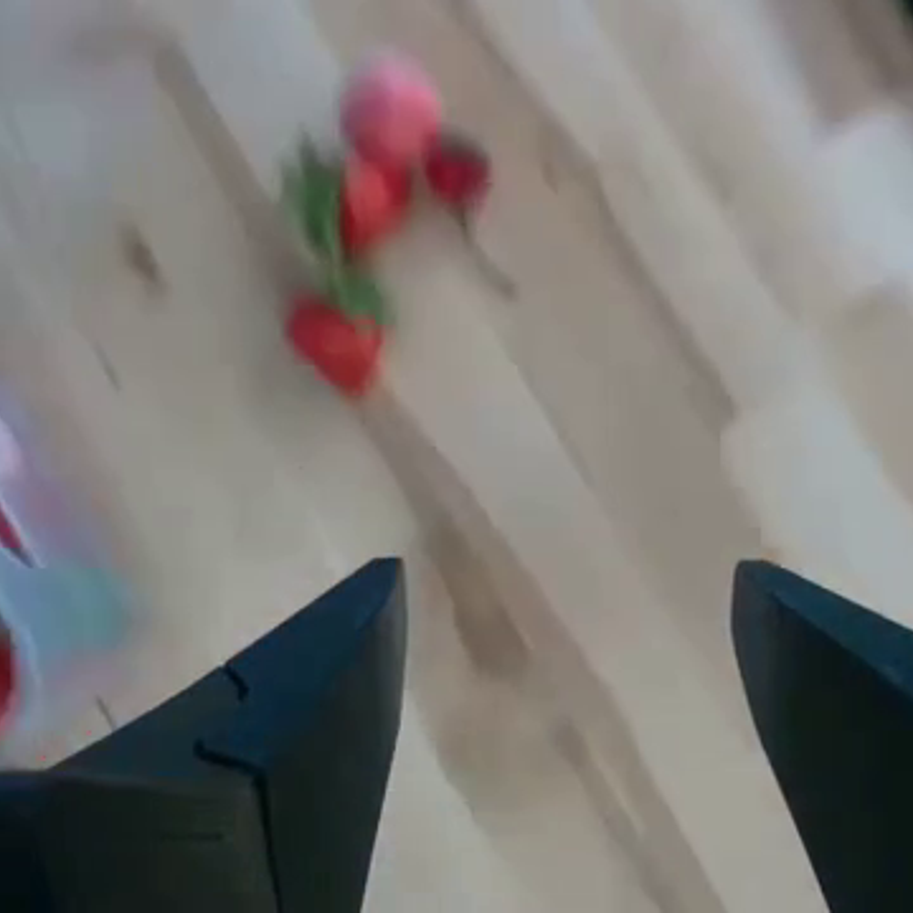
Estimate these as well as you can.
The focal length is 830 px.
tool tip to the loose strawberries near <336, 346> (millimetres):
169
